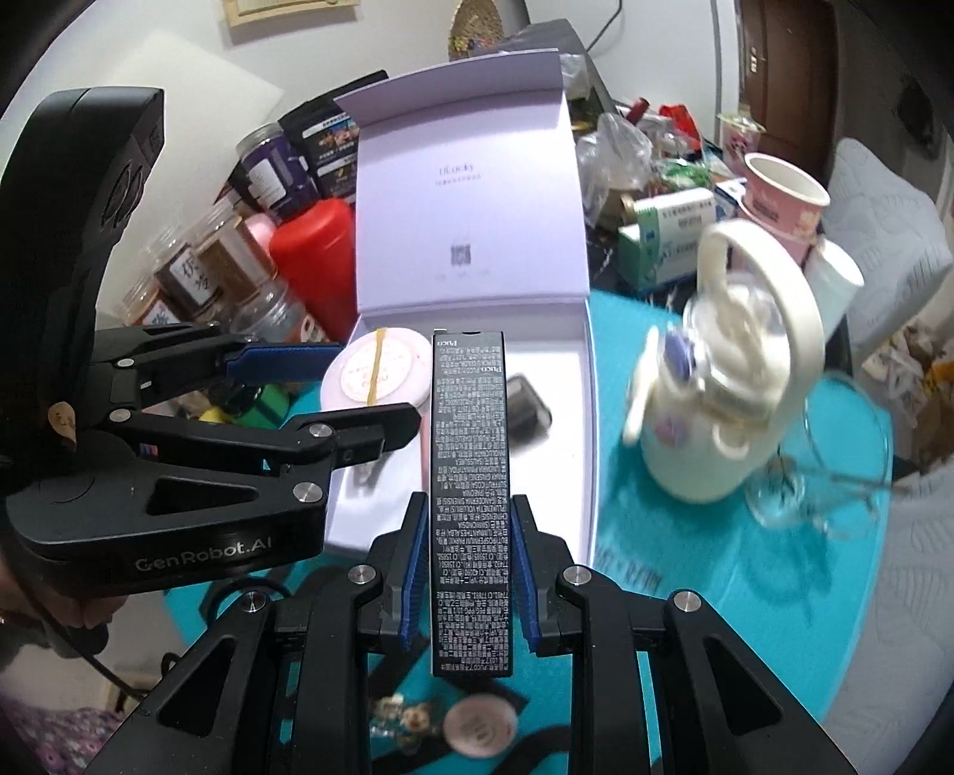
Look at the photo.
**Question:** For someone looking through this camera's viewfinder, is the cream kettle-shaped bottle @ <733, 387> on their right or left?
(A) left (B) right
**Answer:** B

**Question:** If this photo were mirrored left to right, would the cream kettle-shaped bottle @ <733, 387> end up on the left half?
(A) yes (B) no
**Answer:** A

